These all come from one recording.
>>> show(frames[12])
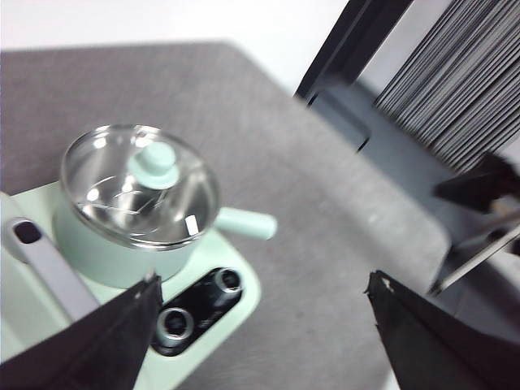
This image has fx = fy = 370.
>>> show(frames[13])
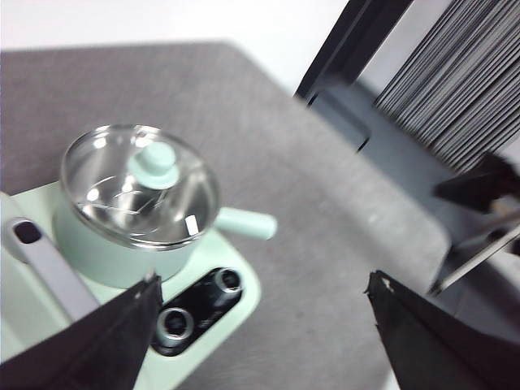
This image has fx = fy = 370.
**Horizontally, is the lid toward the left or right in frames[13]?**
Left

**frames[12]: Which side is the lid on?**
Left

